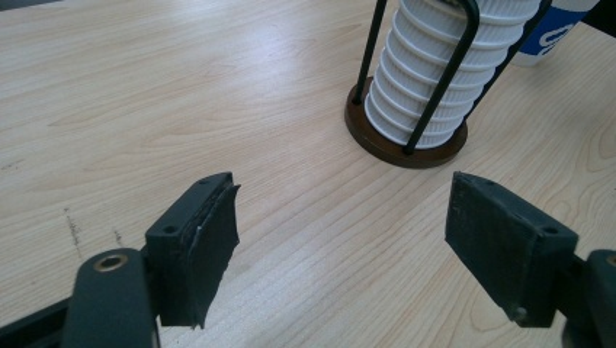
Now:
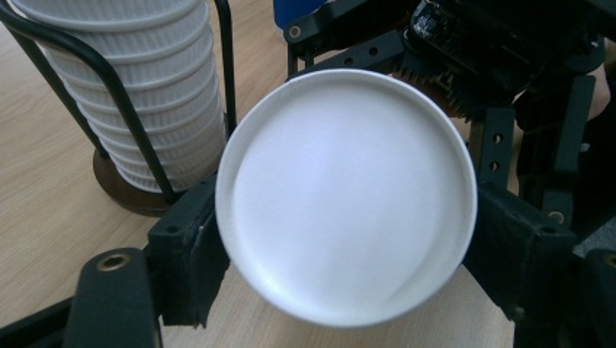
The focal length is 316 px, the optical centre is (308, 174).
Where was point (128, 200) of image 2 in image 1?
[372, 142]
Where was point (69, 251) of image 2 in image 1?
[321, 164]
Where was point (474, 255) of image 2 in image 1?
on the gripper
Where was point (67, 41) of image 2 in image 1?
out of view
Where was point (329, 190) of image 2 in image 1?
out of view
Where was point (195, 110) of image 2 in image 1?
[482, 80]
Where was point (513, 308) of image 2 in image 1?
on the gripper
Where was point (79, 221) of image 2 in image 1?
[329, 145]
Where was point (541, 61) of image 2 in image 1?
out of view
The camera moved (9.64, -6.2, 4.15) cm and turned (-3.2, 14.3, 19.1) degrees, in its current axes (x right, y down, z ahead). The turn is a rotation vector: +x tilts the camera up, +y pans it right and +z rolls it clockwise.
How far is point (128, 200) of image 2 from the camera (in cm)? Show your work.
In image 1: (372, 142)
Lens distortion: small
Without the rotation = (372, 142) rotated by (3.2, -14.3, -19.1) degrees = (277, 119)
Parallax in x = 277 − 128 = 149 px
Pixels from centre = 277 − 308 = -31 px
Depth = (focal length × move right − pixels from centre × move ahead) / parallax = (316 × 9.64 − (-31) × 4.15) / 149 = (3046.24 − (-128.65)) / 149 = 3174.89 / 149 = 21.3 cm
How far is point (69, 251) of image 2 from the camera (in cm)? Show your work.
In image 1: (321, 164)
Lens distortion: small
Without the rotation = (321, 164) rotated by (3.2, -14.3, -19.1) degrees = (235, 156)
Parallax in x = 235 − 69 = 166 px
Pixels from centre = 235 − 308 = -73 px
Depth = (focal length × move right − pixels from centre × move ahead) / parallax = (316 × 9.64 − (-73) × 4.15) / 166 = (3046.24 − (-302.95)) / 166 = 3349.19 / 166 = 20.2 cm
